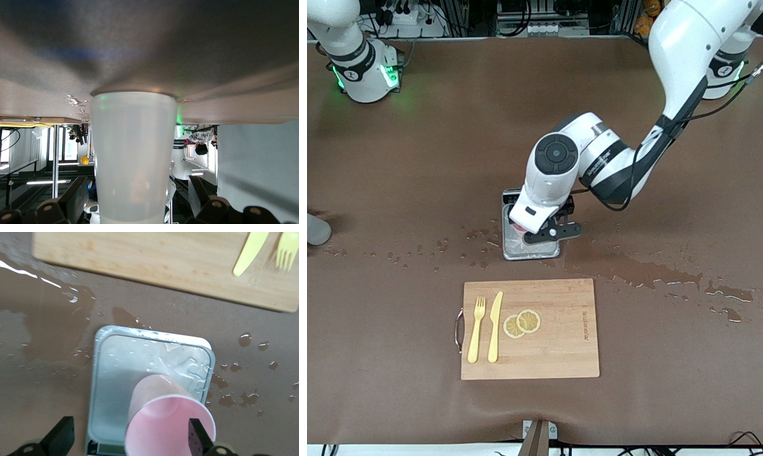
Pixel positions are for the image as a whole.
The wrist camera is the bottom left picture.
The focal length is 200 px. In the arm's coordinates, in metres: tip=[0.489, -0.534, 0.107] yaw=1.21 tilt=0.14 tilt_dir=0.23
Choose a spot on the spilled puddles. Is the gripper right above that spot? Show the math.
Spilled puddles: pixel (10, 269)
Spot straight below the gripper: (131, 416)
Offset right in the picture: about -0.139 m
Offset up in the picture: about 0.150 m
Picture right, in the arm's axes = (cos(yaw), sin(yaw)) = (cos(1.21), sin(1.21)) = (0.353, 0.936)
Picture up, in the arm's axes = (-sin(yaw), cos(yaw)) = (-0.936, 0.353)
Move = offset right * picture right + offset up * picture up = -0.139 * (0.353, 0.936) + 0.150 * (-0.936, 0.353) = (-0.189, -0.077) m
New position = tip + move = (0.489, -0.534) + (-0.189, -0.077) = (0.300, -0.611) m
Distance to move = sqrt((-0.189)^2 + (-0.077)^2) = 0.204 m
Lined up (within 0.02 m)? 0.204 >= 0.02, so no
